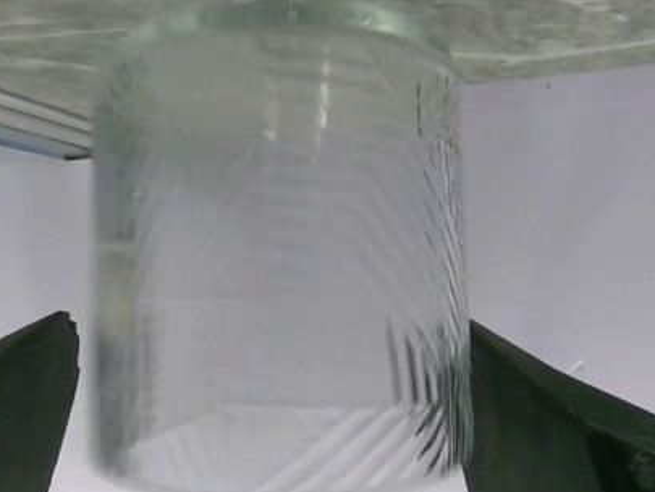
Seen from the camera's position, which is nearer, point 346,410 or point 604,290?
point 346,410

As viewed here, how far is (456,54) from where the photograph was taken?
0.26m

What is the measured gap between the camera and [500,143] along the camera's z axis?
335mm

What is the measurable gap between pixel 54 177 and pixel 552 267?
0.32 m

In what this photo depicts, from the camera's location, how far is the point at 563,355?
1.075ft

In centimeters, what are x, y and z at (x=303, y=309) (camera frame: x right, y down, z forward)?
(-0.4, 0.9, 9.2)

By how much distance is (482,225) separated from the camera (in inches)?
13.34

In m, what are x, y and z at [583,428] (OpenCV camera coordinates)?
(0.031, 0.022, 0.080)

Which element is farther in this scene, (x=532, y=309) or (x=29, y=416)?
(x=532, y=309)

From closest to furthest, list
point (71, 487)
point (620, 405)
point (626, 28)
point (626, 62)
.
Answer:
1. point (620, 405)
2. point (626, 28)
3. point (626, 62)
4. point (71, 487)

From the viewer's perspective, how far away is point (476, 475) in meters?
0.12

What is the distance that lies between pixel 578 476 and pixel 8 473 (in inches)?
3.48

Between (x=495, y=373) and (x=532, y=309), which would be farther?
(x=532, y=309)

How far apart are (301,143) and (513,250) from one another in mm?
262

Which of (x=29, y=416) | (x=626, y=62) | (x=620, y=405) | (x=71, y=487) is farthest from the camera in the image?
(x=71, y=487)

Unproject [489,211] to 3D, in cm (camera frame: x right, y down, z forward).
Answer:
(8.3, -1.8, 33.7)

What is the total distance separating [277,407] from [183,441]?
1.5 centimetres

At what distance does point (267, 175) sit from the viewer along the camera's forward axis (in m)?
0.09

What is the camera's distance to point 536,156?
1.087ft

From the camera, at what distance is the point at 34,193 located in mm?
428

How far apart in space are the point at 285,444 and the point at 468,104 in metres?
0.28

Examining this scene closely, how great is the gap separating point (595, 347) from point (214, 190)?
281 millimetres

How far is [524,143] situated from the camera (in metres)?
0.33
